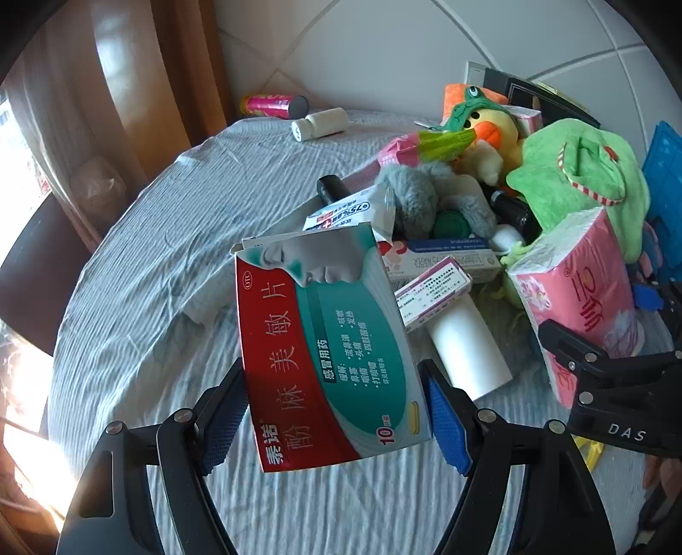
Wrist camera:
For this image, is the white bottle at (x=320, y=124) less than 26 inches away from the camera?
Yes
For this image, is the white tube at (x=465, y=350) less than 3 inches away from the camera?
No
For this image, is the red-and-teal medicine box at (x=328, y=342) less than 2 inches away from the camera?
No
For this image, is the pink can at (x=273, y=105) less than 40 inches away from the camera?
Yes
